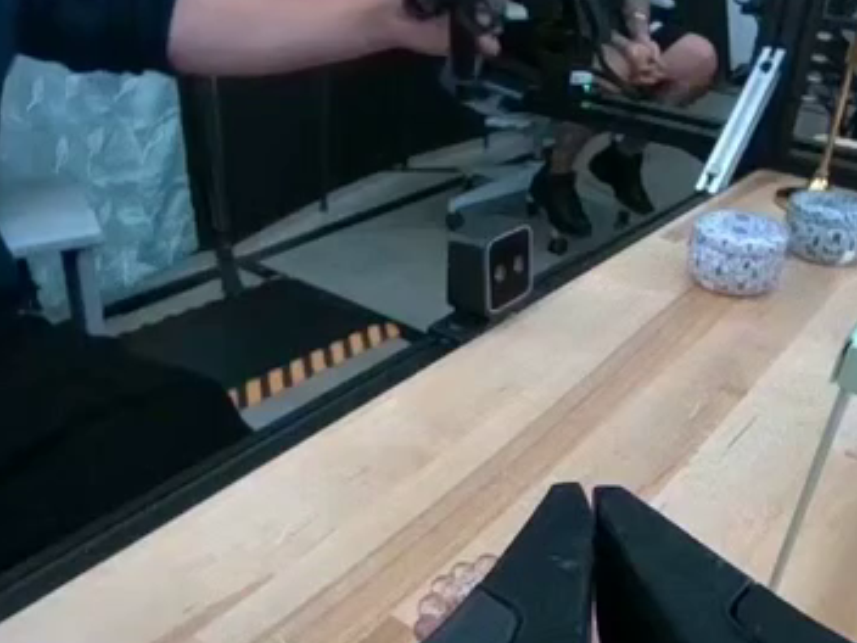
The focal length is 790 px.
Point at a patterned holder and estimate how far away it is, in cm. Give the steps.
Position in the image: (829, 213)
Opposite edges: (831, 191), (831, 264)
Span in pixels = 264 - 191 = 73 px
Actual span: about 5.3 cm
Depth = focal length * actual span / span in pixels = 790 * 5.3 / 73 = 57.4 cm
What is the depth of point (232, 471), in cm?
32.7
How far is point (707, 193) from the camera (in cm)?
67.5
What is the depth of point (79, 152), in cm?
190.0
